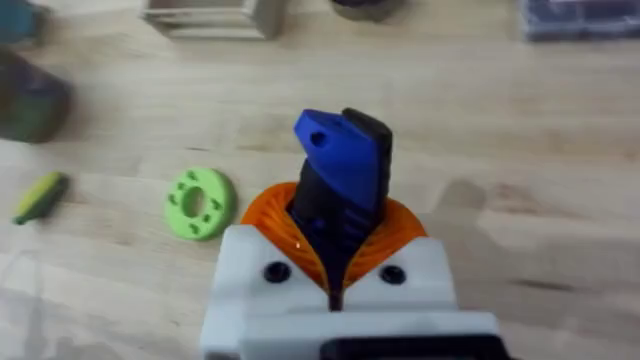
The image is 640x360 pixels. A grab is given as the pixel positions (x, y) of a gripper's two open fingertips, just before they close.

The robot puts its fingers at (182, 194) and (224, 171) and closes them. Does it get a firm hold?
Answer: No

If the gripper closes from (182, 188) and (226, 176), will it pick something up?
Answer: No

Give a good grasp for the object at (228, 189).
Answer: [[191, 248], [202, 208]]

